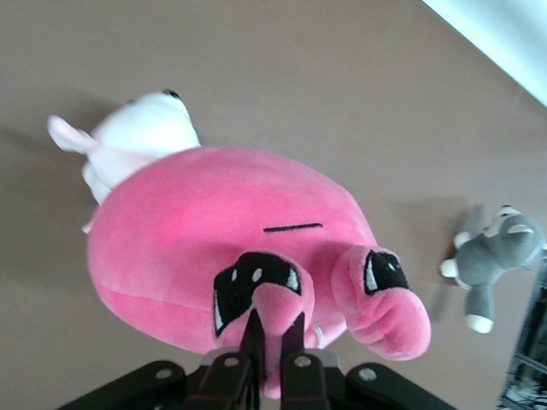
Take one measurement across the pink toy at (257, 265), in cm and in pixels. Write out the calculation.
Actual span ≈ 17.9 cm
Edge pixels: (112, 191), (424, 351)
Span in pixels = √((424 − 112)² + (351 − 191)²) = 351 px
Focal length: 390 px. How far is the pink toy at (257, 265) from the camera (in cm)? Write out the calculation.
Depth = focal length × actual span ÷ span in pixels = 390 × 17.9 ÷ 351 = 19.9 cm
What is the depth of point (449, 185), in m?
0.831
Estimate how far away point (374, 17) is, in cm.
66.7
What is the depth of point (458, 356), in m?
0.943
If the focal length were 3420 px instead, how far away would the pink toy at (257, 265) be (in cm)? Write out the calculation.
Depth = focal length × actual span ÷ span in pixels = 3420 × 17.9 ÷ 351 = 174.4 cm
